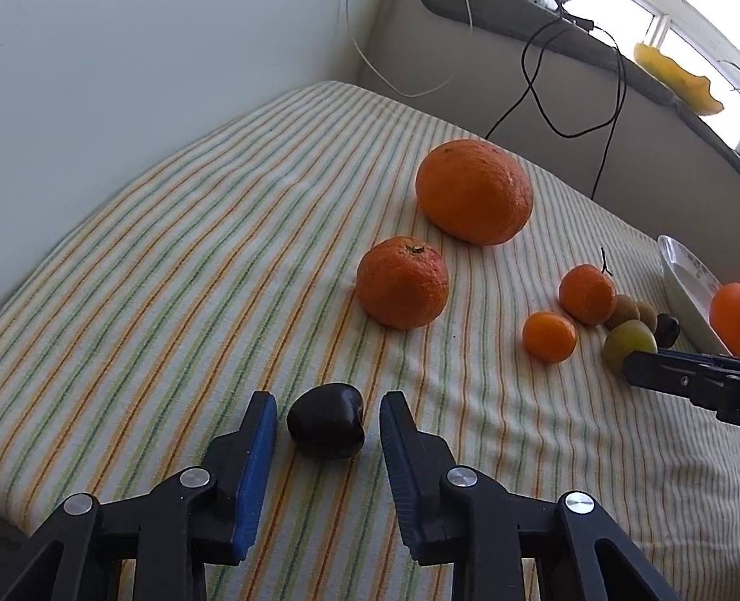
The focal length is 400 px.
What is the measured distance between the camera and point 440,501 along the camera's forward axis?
0.073 meters

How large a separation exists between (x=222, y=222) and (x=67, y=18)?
121 mm

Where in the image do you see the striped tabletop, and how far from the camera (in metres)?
(182, 286), 0.143 metres

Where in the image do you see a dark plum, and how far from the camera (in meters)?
[327,429], 0.108 meters

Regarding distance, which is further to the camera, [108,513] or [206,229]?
[206,229]

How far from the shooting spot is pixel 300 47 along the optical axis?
30.2 centimetres

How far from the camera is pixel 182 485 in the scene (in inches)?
2.82

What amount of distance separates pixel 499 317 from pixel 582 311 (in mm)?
59

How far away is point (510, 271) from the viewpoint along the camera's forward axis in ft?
0.754

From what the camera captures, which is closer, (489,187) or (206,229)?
(206,229)

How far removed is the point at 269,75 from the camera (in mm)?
276

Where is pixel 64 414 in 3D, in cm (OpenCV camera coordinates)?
(-9.5, 3.7, 9.3)

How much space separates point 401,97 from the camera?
548mm

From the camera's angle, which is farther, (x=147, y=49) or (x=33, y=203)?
(x=147, y=49)

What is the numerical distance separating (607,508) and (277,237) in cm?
19.4

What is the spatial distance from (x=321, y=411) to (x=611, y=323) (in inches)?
7.84

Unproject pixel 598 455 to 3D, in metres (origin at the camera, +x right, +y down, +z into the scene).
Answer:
(0.105, 0.069, 0.147)

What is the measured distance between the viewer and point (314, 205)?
0.207 metres

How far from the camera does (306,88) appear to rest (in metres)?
0.344
